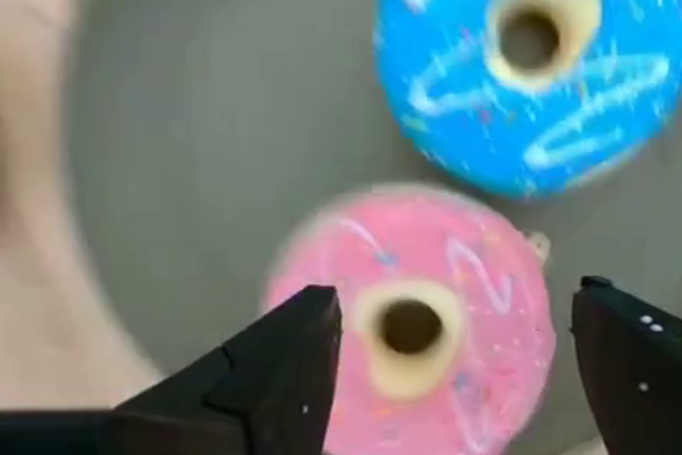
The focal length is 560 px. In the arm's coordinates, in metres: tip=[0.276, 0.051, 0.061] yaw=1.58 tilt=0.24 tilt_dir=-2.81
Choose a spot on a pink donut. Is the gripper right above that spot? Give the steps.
Pink donut: pixel (396, 235)
Going straight down, the gripper lands at: (453, 256)
Error right in the picture ≈ -0.015 m
Error up in the picture ≈ 0.005 m
Picture right, in the arm's axes = (cos(yaw), sin(yaw)) = (cos(1.58), sin(1.58)) = (-0.009, 1.000)
Picture up, in the arm's axes = (-sin(yaw), cos(yaw)) = (-1.000, -0.009)
Move = error right · picture right + error up · picture up = -0.015 · (-0.009, 1.000) + 0.005 · (-1.000, -0.009) = (-0.005, -0.015) m
New position = tip + move = (0.276, 0.051) + (-0.005, -0.015) = (0.271, 0.036) m
Distance to move = √((-0.005)² + (-0.015)²) = 0.016 m
Lined up (within 0.02 m)? 0.016 < 0.02, so yes
